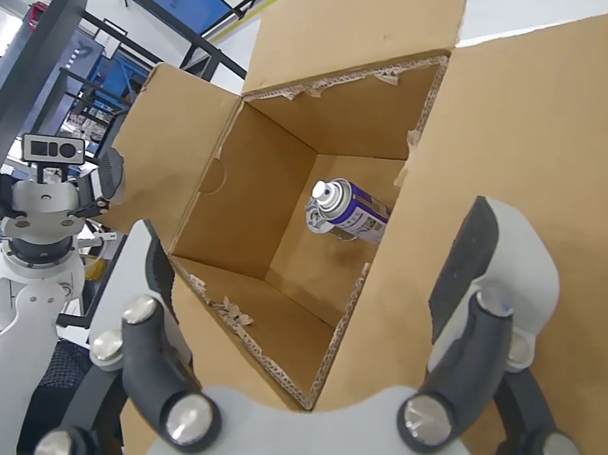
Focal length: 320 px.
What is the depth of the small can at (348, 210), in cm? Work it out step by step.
Real size ≈ 4.4 cm
Opposite edges: (339, 229), (359, 188)
Size in the image = √((359 − 339)² + (229 − 188)²) = 46 px
Distance = focal length × real size / size in the image = 320 × 4.4 / 46 = 30.6 cm
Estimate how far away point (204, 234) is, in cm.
42.0
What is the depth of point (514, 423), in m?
0.074
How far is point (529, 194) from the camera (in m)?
0.144
